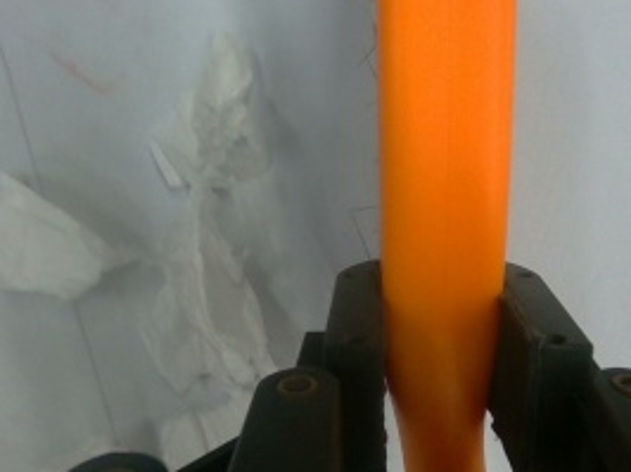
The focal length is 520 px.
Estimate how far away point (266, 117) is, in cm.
15.5
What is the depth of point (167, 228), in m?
0.152
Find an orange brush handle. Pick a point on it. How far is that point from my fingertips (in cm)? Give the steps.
Where the fingertips would meet: pixel (428, 314), depth: about 11.2 cm
Orange brush handle: pixel (447, 29), depth: about 7.8 cm
Ahead = object depth - fingertip depth = 7.8 - 11.2 = -3.4 cm
Right of the fingertips: about 0.0 cm
Down from the fingertips: about -4.6 cm
Total distance = sqrt(ahead^2 + right^2 + down^2) = sqrt((-3.4)^2 + 0.0^2 + (-4.6)^2) = 5.7 cm
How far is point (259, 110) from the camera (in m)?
0.155
